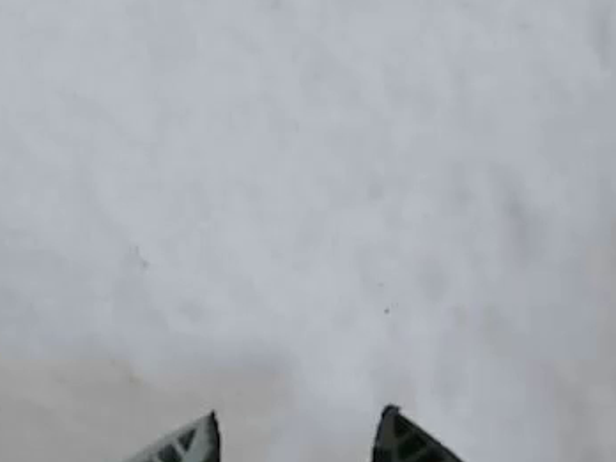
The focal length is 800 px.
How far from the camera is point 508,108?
0.15m

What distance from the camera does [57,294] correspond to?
0.474ft

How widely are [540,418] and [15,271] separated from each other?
3.87 inches

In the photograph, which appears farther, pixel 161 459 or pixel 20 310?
pixel 20 310

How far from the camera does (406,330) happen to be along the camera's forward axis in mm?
144

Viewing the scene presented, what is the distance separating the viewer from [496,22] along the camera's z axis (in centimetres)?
14.6

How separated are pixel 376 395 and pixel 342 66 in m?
0.06

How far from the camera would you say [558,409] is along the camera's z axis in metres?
0.14

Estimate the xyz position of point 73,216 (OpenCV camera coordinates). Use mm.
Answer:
(-43, -3, 145)

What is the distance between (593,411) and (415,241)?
0.04m

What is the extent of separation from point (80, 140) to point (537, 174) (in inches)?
3.21

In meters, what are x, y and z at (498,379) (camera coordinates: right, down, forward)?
(0.034, 0.026, 0.144)

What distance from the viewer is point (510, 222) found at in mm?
146

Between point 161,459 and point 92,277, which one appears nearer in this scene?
point 161,459

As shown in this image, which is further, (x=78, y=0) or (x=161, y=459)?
(x=78, y=0)

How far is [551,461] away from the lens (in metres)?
0.14

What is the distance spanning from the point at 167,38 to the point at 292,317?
5.5cm

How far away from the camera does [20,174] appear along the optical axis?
0.476ft

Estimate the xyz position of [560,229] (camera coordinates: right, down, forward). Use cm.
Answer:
(4.4, 0.0, 14.5)

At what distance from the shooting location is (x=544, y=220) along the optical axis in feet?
0.48
